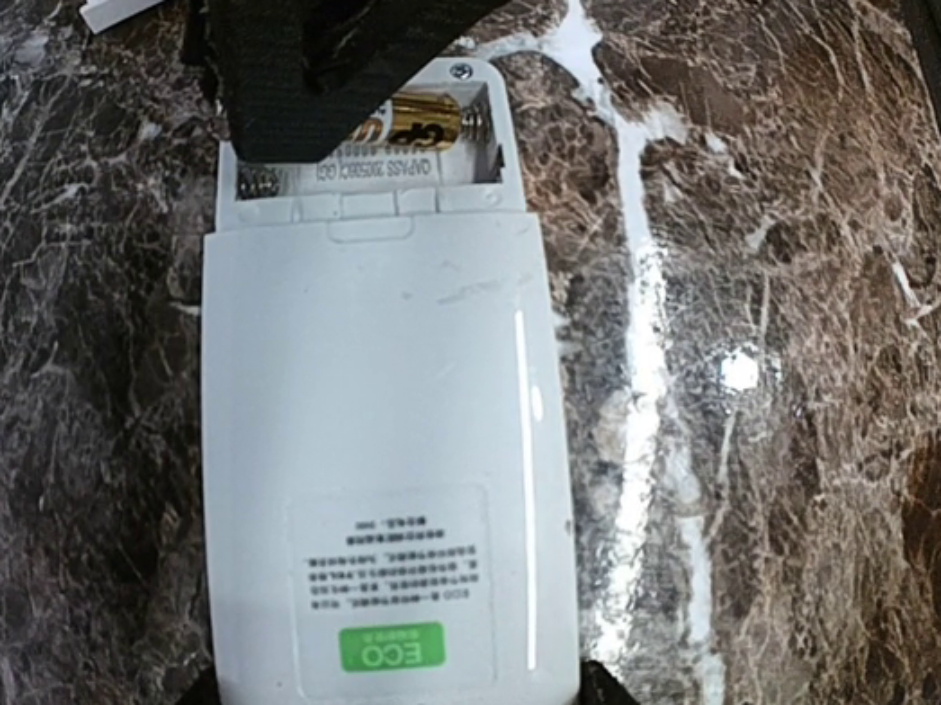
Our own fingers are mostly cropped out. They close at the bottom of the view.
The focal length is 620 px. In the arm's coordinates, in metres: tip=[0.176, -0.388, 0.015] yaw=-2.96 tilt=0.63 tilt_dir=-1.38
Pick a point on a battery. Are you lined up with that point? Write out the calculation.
Battery: pixel (429, 121)
Where the gripper would land if lowered vertically: (406, 697)
Error right in the image ~ 0.005 m
Error up in the image ~ 0.096 m
Image right, in the arm's axes = (cos(yaw), sin(yaw)) = (cos(-2.96), sin(-2.96)) = (-0.984, -0.181)
Image up, in the arm's axes = (-sin(yaw), cos(yaw)) = (0.181, -0.984)
Move = error right * image right + error up * image up = 0.005 * (-0.984, -0.181) + 0.096 * (0.181, -0.984) = (0.012, -0.095) m
Target = tip + move = (0.176, -0.388) + (0.012, -0.095) = (0.188, -0.483) m
Distance to move = sqrt(0.012**2 + (-0.095)**2) = 0.096 m
Lined up (within 0.02 m)? 0.096 >= 0.02, so no
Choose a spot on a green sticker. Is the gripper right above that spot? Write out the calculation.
Green sticker: pixel (373, 648)
Where the gripper would land if lowered vertically: (406, 697)
Error right in the image ~ -0.005 m
Error up in the image ~ 0.012 m
Image right, in the arm's axes = (cos(yaw), sin(yaw)) = (cos(-2.96), sin(-2.96)) = (-0.984, -0.181)
Image up, in the arm's axes = (-sin(yaw), cos(yaw)) = (0.181, -0.984)
Move = error right * image right + error up * image up = -0.005 * (-0.984, -0.181) + 0.012 * (0.181, -0.984) = (0.007, -0.011) m
Target = tip + move = (0.176, -0.388) + (0.007, -0.011) = (0.183, -0.399) m
Distance to move = sqrt(0.007**2 + (-0.011)**2) = 0.013 m
Lined up (within 0.02 m)? 0.013 < 0.02, so yes
